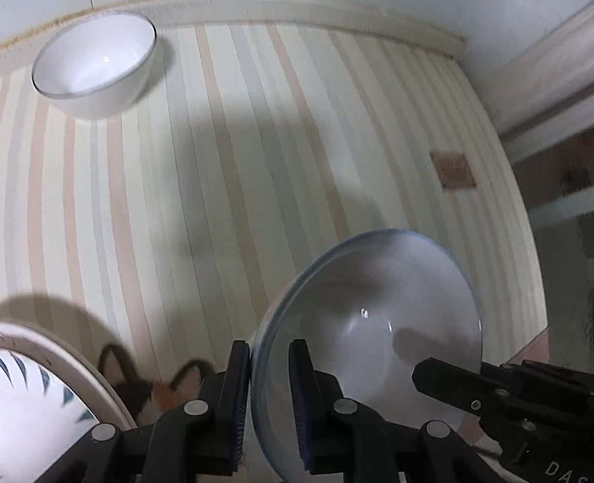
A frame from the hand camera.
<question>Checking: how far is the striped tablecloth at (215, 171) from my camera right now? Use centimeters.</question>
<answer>24.3 centimeters</answer>
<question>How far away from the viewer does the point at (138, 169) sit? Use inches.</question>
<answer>8.8 inches</answer>
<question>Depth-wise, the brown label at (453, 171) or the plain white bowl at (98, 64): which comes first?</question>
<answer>the plain white bowl</answer>
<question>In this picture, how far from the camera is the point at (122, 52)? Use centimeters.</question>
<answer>22.3 centimeters</answer>
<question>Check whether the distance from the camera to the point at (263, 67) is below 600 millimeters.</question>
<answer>yes</answer>
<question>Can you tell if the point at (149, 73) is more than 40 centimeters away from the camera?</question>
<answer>no</answer>
